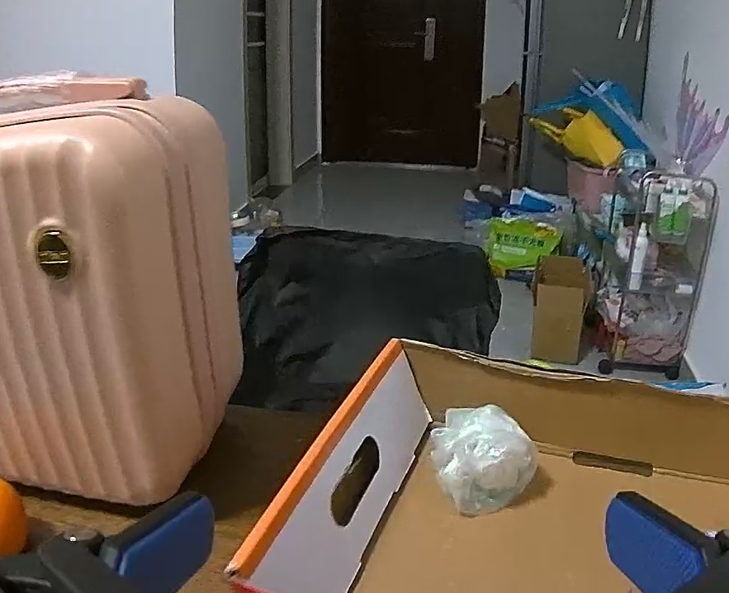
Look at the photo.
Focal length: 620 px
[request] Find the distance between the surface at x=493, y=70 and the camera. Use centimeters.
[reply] 429.4
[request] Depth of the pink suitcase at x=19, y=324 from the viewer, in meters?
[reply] 0.301
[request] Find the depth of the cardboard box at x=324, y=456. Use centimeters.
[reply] 31.4
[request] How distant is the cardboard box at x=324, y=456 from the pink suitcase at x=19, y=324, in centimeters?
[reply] 18.3
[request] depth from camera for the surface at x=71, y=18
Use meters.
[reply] 2.335
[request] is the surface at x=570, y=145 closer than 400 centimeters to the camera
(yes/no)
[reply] yes
